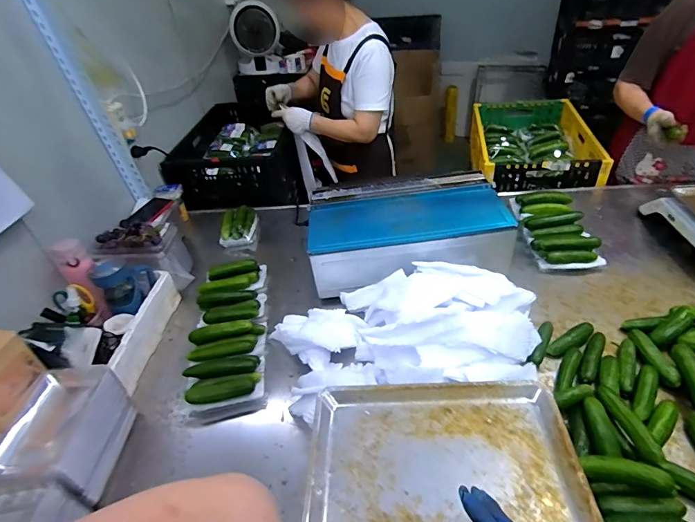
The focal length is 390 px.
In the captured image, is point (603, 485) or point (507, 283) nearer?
point (603, 485)

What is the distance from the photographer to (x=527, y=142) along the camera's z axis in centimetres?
175.9

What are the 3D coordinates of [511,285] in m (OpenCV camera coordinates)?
(0.353, 0.054, 0.838)

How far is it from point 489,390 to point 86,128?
116.6cm

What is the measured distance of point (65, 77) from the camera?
100.9cm

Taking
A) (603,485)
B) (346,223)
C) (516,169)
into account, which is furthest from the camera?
(516,169)

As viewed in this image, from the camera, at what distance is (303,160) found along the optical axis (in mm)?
1577

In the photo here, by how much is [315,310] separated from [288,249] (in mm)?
341

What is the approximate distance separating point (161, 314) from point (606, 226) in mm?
1263

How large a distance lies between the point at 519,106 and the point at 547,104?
0.403 feet

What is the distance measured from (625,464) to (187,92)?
177.8 centimetres

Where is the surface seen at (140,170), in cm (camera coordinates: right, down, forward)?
(-65.0, -28.4, 126.0)

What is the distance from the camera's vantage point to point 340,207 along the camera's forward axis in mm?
1050

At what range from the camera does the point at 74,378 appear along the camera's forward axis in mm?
749

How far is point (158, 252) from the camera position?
101.6 cm

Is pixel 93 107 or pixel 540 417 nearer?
pixel 540 417

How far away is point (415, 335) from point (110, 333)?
0.660m

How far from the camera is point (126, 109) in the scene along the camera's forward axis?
1.166 metres

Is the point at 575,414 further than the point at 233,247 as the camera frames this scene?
No

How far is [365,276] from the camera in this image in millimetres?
988

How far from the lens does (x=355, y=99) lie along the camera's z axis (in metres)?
1.394

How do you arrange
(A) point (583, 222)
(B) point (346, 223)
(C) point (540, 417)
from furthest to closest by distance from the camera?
(A) point (583, 222)
(B) point (346, 223)
(C) point (540, 417)

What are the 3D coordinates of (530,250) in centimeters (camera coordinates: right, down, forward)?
(51.3, -2.9, 109.4)
